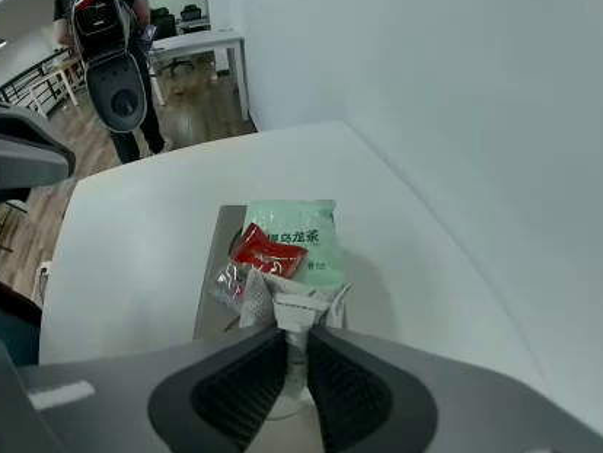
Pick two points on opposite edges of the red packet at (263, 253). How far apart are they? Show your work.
Actual size ≈ 5.4 cm
Endpoints: (239, 240), (296, 270)
Size in the image = √((296 − 239)² + (270 − 240)²) = 64 px
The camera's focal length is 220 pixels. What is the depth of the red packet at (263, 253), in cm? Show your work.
Depth = focal length × actual size / size in the image = 220 × 5.4 / 64 = 18.6 cm
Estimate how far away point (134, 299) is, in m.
0.218
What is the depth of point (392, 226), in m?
0.304
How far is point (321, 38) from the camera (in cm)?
47.2
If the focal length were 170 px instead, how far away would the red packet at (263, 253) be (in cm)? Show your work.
Depth = focal length × actual size / size in the image = 170 × 5.4 / 64 = 14.3 cm
